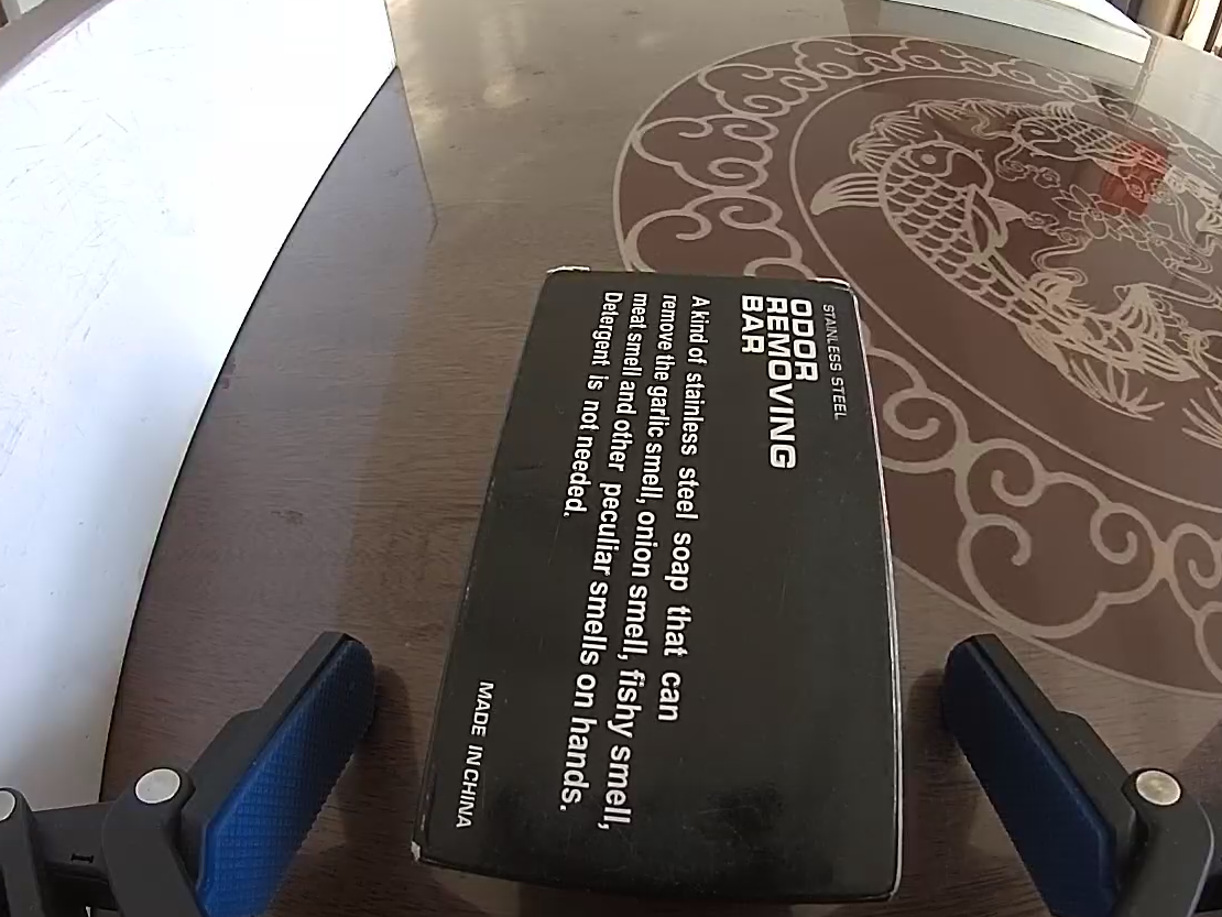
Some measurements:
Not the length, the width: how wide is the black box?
5.6 cm
